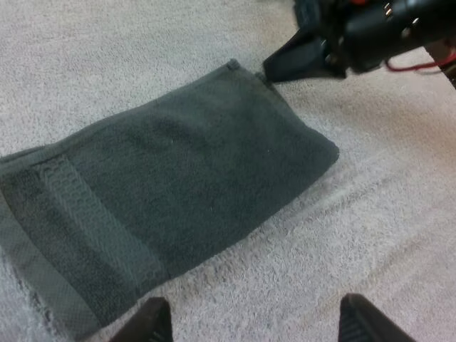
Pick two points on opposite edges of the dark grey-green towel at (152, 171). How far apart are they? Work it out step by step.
Physical size ≈ 14.3 cm
Endpoints: (116, 115), (207, 258)
Size in pixels = √((207 - 116)² + (258 - 115)²) = 169 px
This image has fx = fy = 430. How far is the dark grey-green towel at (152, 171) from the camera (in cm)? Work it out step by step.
Depth = focal length × physical size / size in pixels = 430 × 14.3 / 169 = 36.4 cm
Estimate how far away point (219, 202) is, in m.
0.372
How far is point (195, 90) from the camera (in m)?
0.416
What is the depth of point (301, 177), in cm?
42.0
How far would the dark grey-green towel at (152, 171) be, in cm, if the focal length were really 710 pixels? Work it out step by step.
Depth = focal length × physical size / size in pixels = 710 × 14.3 / 169 = 60.1 cm
